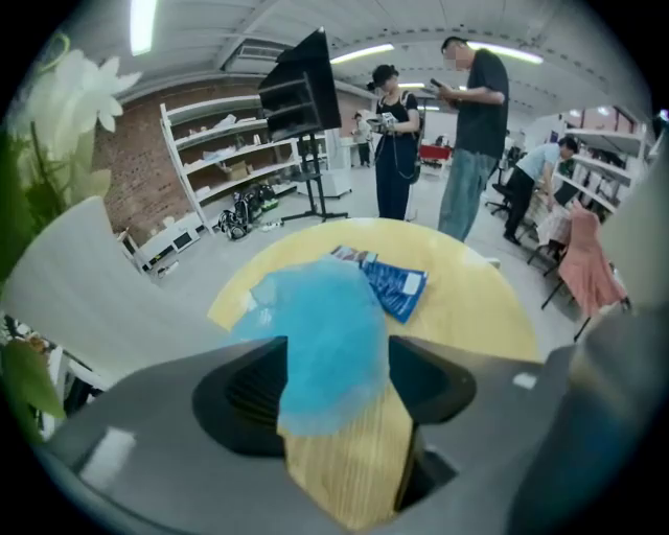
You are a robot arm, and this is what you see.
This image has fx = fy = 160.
Pixel (416,146) and the packet @ (396,284): which of them is farther from the lens?
Pixel (416,146)
Quick one: pixel (342,302) or pixel (456,243), which is farther out from the camera?
Pixel (456,243)
distance from camera to pixel (338,190)?
Approximately 239.0 cm
